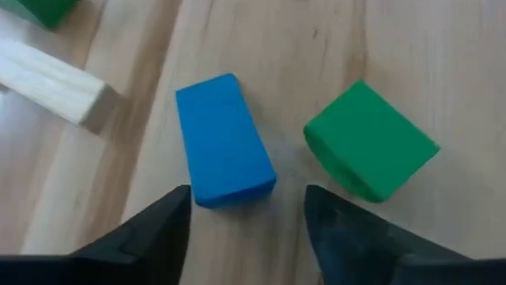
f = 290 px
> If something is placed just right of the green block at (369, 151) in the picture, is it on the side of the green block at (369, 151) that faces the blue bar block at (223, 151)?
No.
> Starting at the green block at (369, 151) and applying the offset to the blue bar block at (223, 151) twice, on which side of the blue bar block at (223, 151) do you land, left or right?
Left.
